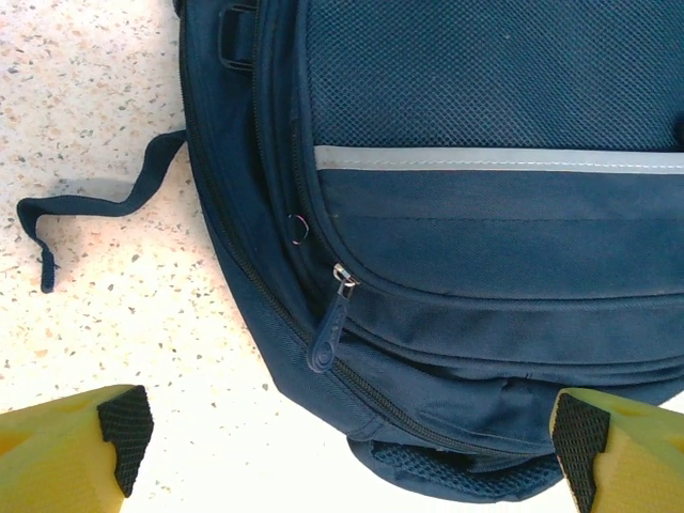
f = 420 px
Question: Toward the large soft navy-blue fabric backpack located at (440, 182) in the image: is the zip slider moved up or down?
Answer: Up.

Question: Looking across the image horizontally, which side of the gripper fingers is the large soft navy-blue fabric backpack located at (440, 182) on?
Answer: Right.

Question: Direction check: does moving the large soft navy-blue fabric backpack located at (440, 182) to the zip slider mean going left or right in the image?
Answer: Left.

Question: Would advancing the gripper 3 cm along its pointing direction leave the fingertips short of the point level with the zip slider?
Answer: Yep.

